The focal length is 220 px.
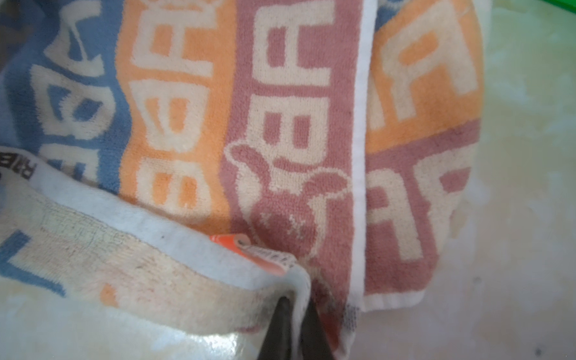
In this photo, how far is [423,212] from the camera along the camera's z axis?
10.4cm

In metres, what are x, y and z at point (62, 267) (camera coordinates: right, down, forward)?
(-0.112, 0.041, 0.109)

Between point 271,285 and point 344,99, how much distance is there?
0.293 ft

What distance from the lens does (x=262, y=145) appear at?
109 millimetres

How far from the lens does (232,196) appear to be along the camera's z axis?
10.8 cm

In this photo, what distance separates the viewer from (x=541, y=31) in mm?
130

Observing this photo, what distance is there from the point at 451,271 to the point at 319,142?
0.300ft

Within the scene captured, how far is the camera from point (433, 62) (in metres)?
0.11

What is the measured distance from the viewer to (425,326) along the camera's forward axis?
4.08 inches

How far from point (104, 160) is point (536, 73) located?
0.806ft

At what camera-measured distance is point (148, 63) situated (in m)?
0.12

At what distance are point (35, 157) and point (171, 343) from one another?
11.4 centimetres

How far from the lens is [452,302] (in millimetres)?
105

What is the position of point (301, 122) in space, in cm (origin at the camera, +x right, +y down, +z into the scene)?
(0.7, -2.7, 10.9)

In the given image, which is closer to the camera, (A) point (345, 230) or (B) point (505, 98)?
(A) point (345, 230)

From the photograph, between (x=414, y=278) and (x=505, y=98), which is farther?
(x=505, y=98)

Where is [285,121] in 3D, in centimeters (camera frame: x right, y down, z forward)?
(-0.1, -2.7, 10.9)

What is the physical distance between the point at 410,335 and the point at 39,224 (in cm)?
19.3

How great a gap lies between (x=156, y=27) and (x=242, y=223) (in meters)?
0.11

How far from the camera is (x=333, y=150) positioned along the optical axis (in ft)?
0.35
